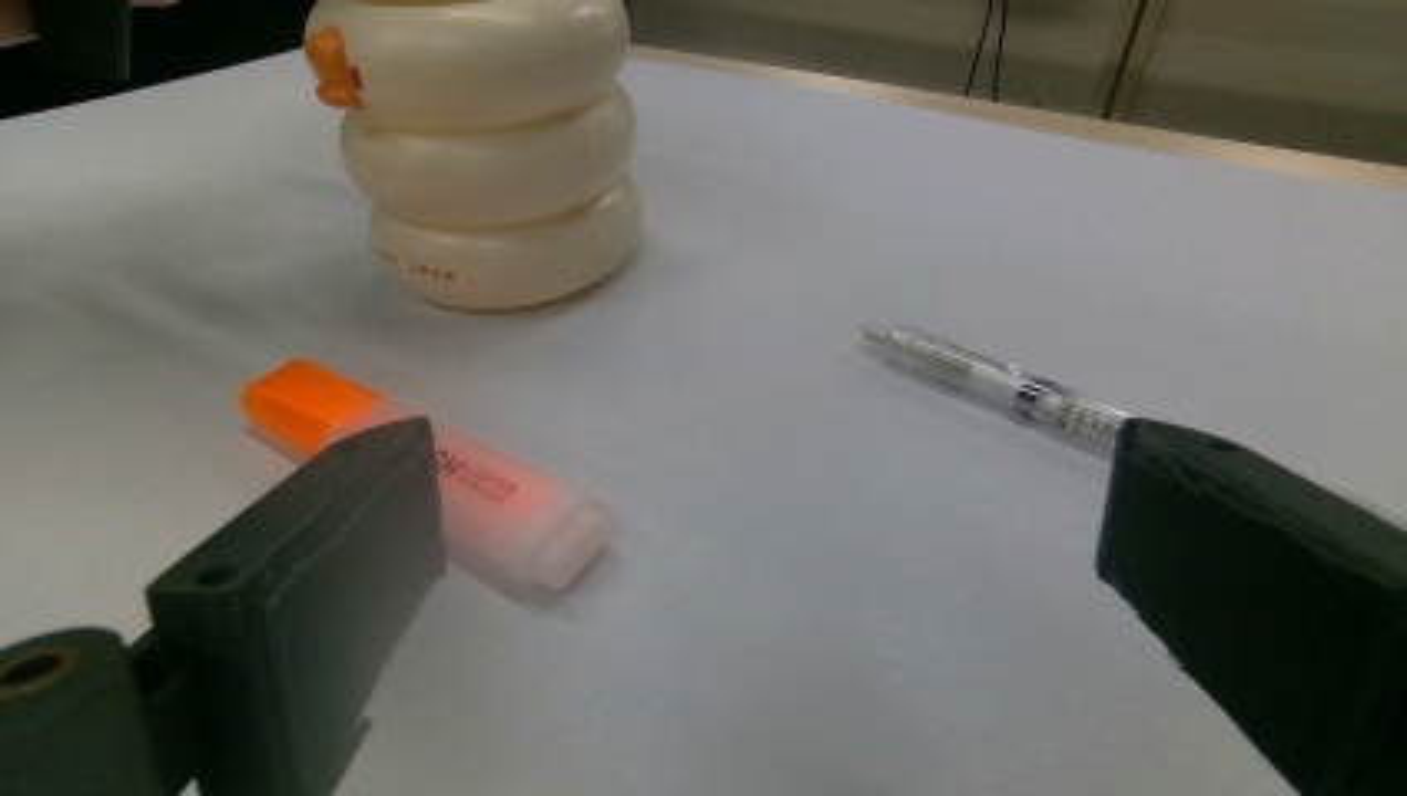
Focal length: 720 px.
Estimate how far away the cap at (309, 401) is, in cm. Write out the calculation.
Physical span ≈ 2.3 cm
Edges: (289, 442), (325, 370)
Span in the image = √((325 − 289)² + (442 − 370)²) = 80 px
Distance = focal length × physical span ÷ span in the image = 720 × 2.3 ÷ 80 = 20.7 cm
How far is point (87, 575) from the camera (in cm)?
17.3
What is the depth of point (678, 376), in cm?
22.7
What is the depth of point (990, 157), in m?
0.36
